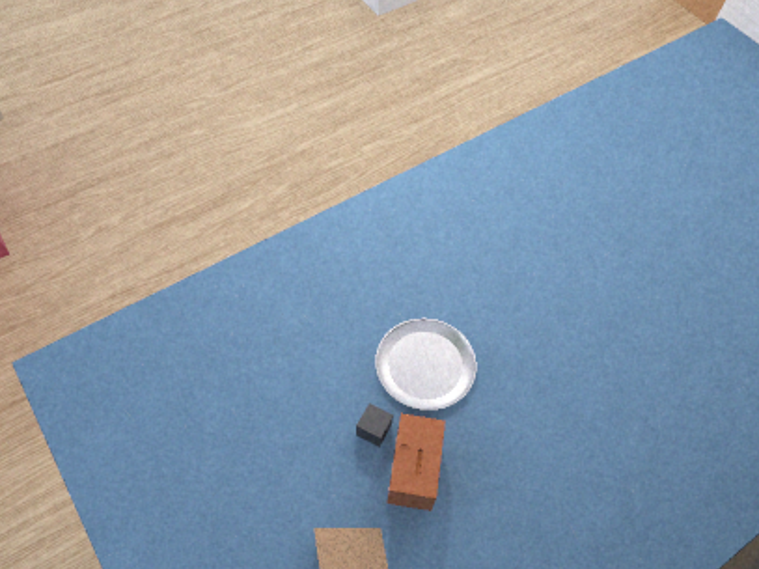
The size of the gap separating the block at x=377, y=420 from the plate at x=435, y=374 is 0.04 m.
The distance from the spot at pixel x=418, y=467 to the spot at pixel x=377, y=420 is 0.10 m.
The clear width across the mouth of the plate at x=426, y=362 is 0.16 m.
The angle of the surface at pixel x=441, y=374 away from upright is 90°.
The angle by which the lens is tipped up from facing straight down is 33°.
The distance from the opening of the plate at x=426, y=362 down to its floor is 0.01 m.
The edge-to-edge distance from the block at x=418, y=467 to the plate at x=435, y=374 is 0.04 m.
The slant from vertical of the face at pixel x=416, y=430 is 90°.
